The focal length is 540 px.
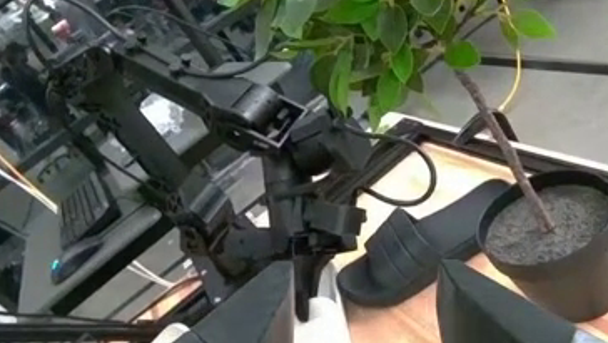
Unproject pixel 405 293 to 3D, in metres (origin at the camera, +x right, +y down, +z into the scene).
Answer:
(0.120, 0.144, 0.630)

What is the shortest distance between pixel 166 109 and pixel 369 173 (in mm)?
628

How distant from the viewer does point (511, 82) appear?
9.934 ft

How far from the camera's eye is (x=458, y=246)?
632 millimetres

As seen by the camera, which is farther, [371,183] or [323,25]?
[371,183]

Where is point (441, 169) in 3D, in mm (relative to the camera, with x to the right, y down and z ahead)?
(210, -2, 815)

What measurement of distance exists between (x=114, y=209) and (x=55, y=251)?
0.17 m

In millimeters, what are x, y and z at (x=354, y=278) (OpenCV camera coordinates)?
(65, 136, 682)

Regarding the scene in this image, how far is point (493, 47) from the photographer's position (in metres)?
3.50

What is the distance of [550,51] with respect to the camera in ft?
10.05

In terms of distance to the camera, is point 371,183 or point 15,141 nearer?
point 371,183

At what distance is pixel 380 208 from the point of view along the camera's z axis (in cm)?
83.3

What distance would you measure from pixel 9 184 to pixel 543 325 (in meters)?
4.02

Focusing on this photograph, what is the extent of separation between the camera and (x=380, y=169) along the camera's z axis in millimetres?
916

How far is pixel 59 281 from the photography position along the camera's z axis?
3.889 ft

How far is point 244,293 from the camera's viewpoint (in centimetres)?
8.8

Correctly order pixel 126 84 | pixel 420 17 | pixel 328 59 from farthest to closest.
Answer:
pixel 126 84, pixel 328 59, pixel 420 17

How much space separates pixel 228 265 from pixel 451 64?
550 millimetres

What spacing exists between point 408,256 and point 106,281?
0.79 metres

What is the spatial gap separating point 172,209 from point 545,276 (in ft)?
1.71

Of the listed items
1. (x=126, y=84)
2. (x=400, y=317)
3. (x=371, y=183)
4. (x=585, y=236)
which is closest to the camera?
(x=585, y=236)

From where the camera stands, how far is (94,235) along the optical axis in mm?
1285

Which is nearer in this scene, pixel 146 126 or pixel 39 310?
pixel 146 126
